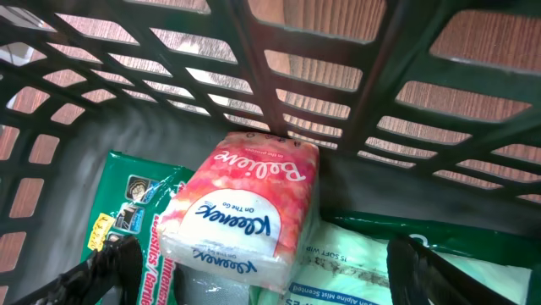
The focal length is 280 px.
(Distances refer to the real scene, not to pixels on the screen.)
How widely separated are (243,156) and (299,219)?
4.1 cm

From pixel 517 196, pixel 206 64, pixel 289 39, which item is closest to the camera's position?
pixel 289 39

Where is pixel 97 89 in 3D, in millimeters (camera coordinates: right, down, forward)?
(-101, -37, 159)

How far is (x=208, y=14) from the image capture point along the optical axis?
2.50 inches

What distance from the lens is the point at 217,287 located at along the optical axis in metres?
0.15

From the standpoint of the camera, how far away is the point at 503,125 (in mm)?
70

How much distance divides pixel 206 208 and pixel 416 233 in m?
0.10

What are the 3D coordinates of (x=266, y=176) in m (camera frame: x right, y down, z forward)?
(-0.002, 0.010, 0.119)

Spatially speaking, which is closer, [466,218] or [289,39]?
[289,39]

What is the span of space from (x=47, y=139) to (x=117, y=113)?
43 millimetres

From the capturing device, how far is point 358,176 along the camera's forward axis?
15.0 centimetres

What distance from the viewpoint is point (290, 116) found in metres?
0.12

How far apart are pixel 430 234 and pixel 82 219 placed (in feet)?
0.70

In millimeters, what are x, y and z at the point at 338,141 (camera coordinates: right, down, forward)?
(31, -5, 125)

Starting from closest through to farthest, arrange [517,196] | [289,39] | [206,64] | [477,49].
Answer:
[289,39] < [206,64] < [517,196] < [477,49]

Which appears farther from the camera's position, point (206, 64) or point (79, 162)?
point (79, 162)

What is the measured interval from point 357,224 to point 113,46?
133 millimetres

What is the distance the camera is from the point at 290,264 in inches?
3.75

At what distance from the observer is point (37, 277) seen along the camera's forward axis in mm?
182

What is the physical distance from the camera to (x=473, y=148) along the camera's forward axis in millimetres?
89

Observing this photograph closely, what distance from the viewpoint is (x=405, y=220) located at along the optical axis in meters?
0.14

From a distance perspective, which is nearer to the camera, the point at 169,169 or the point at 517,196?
the point at 517,196

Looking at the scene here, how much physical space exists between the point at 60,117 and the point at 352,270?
0.19 metres
